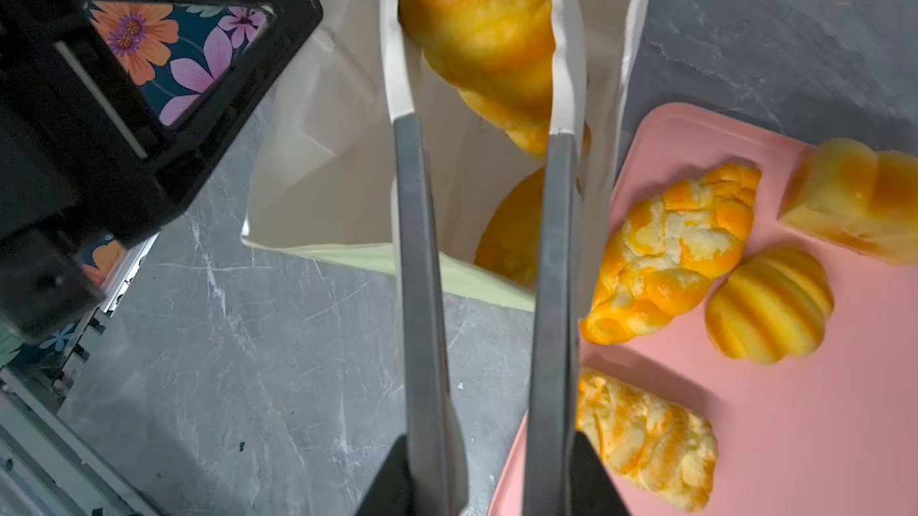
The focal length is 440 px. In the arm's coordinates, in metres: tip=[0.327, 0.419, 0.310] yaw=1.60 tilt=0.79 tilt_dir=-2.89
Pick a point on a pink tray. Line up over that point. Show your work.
Pink tray: at (854, 471)
Spot straight below the gripper: (483, 455)
Error right in the picture ≈ 0.202 m
Error up in the picture ≈ -0.060 m
Picture right, in the arm's axes = (cos(yaw), sin(yaw)) = (cos(1.60), sin(1.60)) = (-0.029, 1.000)
Picture up, in the arm's axes = (-sin(yaw), cos(yaw)) = (-1.000, -0.029)
Move = error right × picture right + error up × picture up = 0.202 × (-0.029, 1.000) + (-0.060) × (-1.000, -0.029) = (0.054, 0.204) m
Goal = tip + move = (0.327, 0.419) + (0.054, 0.204) = (0.381, 0.623) m
Length of the move = √(0.054² + 0.204²) = 0.211 m
Lined up already (within 0.02 m)? 0.211 ≥ 0.02, so no
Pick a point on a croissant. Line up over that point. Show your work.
Croissant: at (676, 252)
Spot straight below the gripper: (483, 455)
Error right in the picture ≈ 0.094 m
Error up in the picture ≈ 0.085 m
Picture right, in the arm's axes = (cos(yaw), sin(yaw)) = (cos(1.60), sin(1.60)) = (-0.029, 1.000)
Picture up, in the arm's axes = (-sin(yaw), cos(yaw)) = (-1.000, -0.029)
Move = error right × picture right + error up × picture up = 0.094 × (-0.029, 1.000) + 0.085 × (-1.000, -0.029) = (-0.088, 0.092) m
Goal = tip + move = (0.327, 0.419) + (-0.088, 0.092) = (0.239, 0.511) m
Length of the move = √((-0.088)² + 0.092²) = 0.127 m
Lined up already (within 0.02 m)? 0.127 ≥ 0.02, so no
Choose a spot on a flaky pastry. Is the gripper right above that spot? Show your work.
Flaky pastry: at (648, 437)
Spot straight below the gripper: (483, 455)
Error right in the picture ≈ 0.061 m
Error up in the picture ≈ -0.036 m (measured in the arm's xy plane; from this camera angle, the point appears above the landing spot)
Picture right, in the arm's axes = (cos(yaw), sin(yaw)) = (cos(1.60), sin(1.60)) = (-0.029, 1.000)
Picture up, in the arm's axes = (-sin(yaw), cos(yaw)) = (-1.000, -0.029)
Move = error right × picture right + error up × picture up = 0.061 × (-0.029, 1.000) + (-0.036) × (-1.000, -0.029) = (0.034, 0.062) m
Goal = tip + move = (0.327, 0.419) + (0.034, 0.062) = (0.361, 0.481) m
Length of the move = √(0.034² + 0.062²) = 0.071 m
Lined up (within 0.02 m)? 0.071 ≥ 0.02, so no
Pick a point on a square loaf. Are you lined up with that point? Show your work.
Square loaf: at (884, 202)
Spot straight below the gripper: (483, 455)
Error right in the picture ≈ 0.216 m
Error up in the picture ≈ 0.103 m
Picture right, in the arm's axes = (cos(yaw), sin(yaw)) = (cos(1.60), sin(1.60)) = (-0.029, 1.000)
Picture up, in the arm's axes = (-sin(yaw), cos(yaw)) = (-1.000, -0.029)
Move = error right × picture right + error up × picture up = 0.216 × (-0.029, 1.000) + 0.103 × (-1.000, -0.029) = (-0.109, 0.213) m
Goal = tip + move = (0.327, 0.419) + (-0.109, 0.213) = (0.218, 0.632) m
Length of the move = √((-0.109)² + 0.213²) = 0.239 m
Lined up (within 0.02 m)? 0.239 ≥ 0.02, so no
